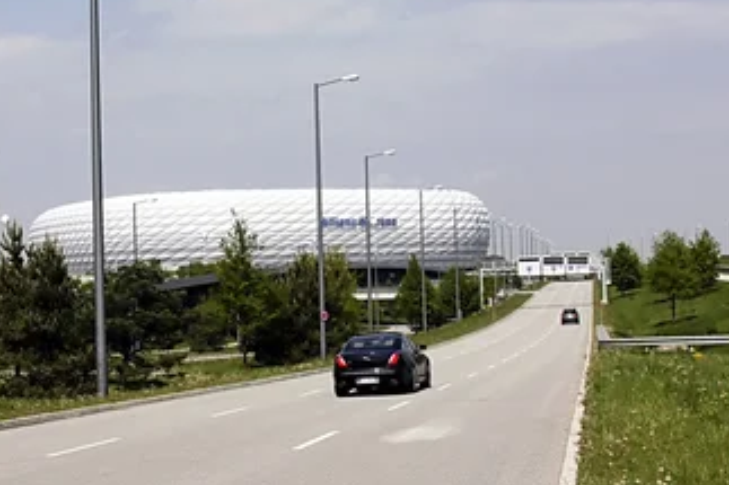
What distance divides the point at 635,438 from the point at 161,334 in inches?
2185

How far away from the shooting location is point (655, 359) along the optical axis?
42.5m

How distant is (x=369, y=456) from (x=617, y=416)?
4951 mm

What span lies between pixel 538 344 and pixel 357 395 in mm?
37586

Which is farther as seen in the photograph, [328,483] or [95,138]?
[95,138]

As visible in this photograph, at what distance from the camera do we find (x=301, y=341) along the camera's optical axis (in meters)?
64.2

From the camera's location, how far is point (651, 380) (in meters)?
30.3

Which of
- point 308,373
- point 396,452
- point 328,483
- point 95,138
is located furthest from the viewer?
point 308,373

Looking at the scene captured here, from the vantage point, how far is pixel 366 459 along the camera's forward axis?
55.1 feet

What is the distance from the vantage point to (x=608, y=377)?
3215cm

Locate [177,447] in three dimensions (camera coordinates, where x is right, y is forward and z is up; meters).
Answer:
(-2.52, 18.60, -2.77)

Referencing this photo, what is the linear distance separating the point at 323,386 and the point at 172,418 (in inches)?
480

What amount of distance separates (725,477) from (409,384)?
20.0 m

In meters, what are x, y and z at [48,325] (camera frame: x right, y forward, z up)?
(-10.93, 47.48, -2.90)

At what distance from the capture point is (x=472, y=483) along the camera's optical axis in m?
14.3

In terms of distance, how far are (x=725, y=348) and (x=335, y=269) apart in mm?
27231

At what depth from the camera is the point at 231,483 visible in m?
14.2

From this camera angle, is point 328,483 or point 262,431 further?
point 262,431

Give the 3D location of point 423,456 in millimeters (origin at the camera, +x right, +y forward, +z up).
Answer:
(711, 17107, -2620)

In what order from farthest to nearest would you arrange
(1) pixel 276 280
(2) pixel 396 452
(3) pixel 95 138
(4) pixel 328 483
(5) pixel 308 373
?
(1) pixel 276 280 → (5) pixel 308 373 → (3) pixel 95 138 → (2) pixel 396 452 → (4) pixel 328 483

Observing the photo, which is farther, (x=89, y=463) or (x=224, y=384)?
(x=224, y=384)

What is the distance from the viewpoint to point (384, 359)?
31.6m

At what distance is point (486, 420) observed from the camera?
23.2 meters
